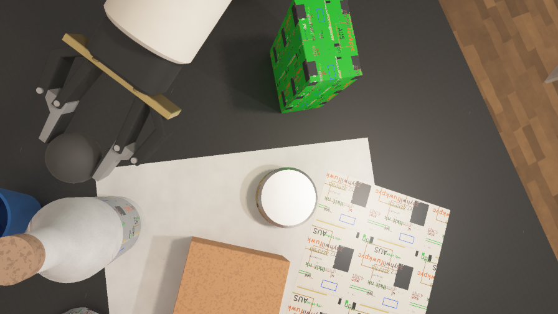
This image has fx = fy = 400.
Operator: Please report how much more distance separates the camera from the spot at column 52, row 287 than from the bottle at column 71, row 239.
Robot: 21cm.
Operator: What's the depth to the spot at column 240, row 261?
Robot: 51cm.
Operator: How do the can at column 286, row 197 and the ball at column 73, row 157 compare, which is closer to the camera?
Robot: The ball.
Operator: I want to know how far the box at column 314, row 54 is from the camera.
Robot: 43cm.
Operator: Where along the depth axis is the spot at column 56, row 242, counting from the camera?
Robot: 29cm.
